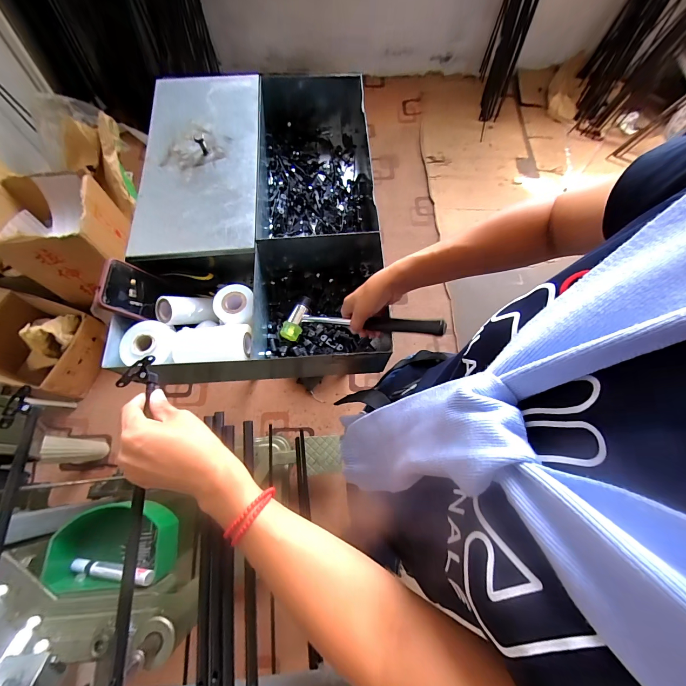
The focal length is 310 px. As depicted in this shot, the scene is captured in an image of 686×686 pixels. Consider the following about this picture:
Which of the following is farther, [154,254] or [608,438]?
[154,254]

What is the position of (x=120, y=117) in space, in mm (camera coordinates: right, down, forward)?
(-1306, -1322, 1806)

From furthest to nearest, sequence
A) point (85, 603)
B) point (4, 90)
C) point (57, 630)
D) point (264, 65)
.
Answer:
point (264, 65), point (4, 90), point (85, 603), point (57, 630)

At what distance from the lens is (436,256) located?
0.375 m

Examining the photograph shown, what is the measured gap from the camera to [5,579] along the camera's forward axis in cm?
35.5

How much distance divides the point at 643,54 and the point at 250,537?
262.2 centimetres

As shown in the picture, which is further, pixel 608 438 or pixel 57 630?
pixel 57 630

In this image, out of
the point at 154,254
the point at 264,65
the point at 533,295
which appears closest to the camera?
the point at 533,295

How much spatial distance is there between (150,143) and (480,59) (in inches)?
99.80

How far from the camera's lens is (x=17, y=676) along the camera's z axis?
5.28 inches

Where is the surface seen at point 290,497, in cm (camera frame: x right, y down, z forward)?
(-19.0, 55.7, 110.9)

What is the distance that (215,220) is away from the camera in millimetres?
503

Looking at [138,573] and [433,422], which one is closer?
[433,422]

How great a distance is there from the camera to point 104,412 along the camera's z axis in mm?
1285

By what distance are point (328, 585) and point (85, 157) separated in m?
1.675

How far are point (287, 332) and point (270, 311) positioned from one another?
77 mm

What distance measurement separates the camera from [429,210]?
1.710 m

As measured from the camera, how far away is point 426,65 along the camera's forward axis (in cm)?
202.0

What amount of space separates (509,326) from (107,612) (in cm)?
48.0

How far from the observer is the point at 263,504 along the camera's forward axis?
262mm

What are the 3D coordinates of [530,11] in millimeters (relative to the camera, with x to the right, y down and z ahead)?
(908, -1610, 1494)

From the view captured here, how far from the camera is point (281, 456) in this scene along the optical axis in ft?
3.614

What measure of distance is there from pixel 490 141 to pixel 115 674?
2.495m
